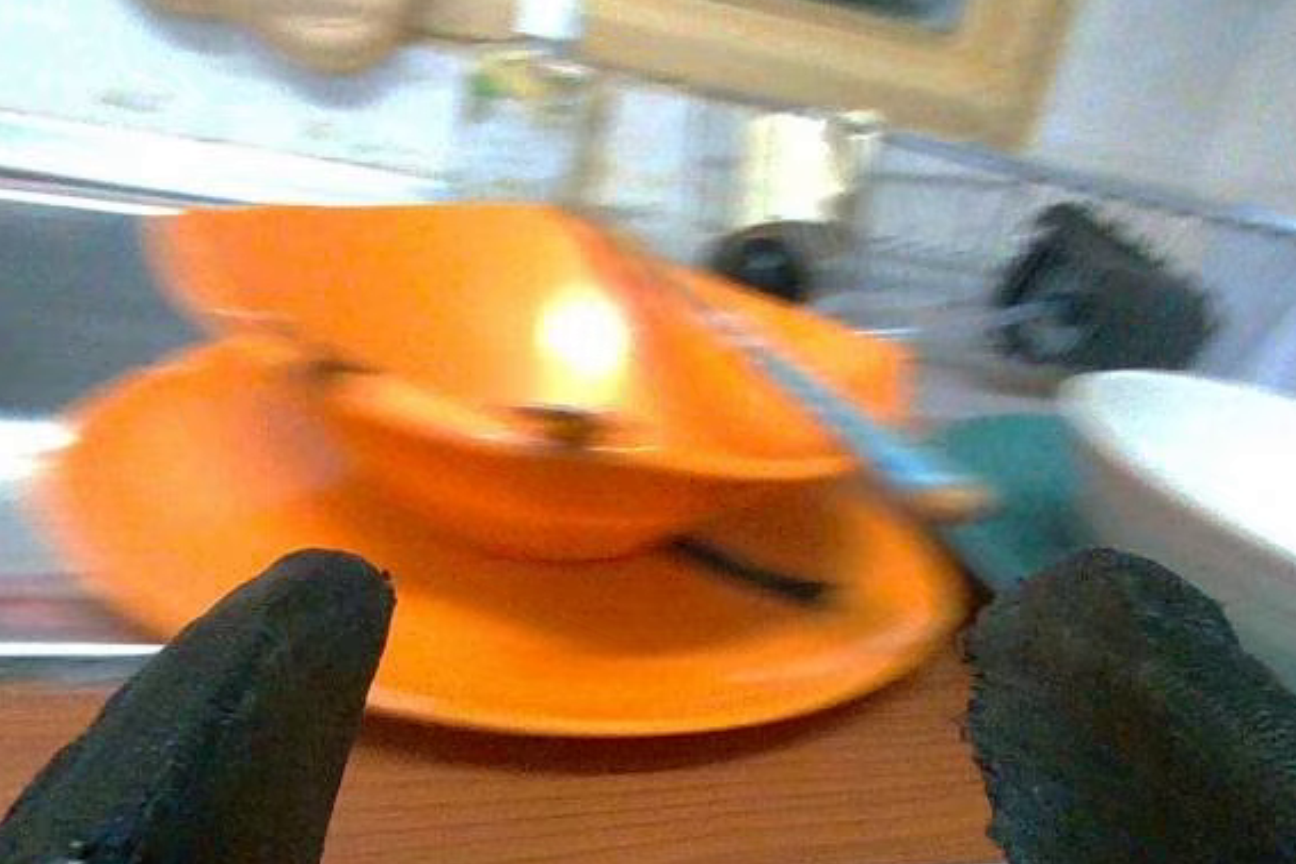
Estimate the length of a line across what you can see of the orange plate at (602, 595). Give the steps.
True size ≈ 19.4 cm
Endpoints: (51, 467), (908, 667)
Size in the image = sqrt((908 - 51)^2 + (667 - 467)^2) = 880 px
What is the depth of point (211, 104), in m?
0.57
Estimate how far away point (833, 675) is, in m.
0.20
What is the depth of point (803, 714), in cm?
20.5
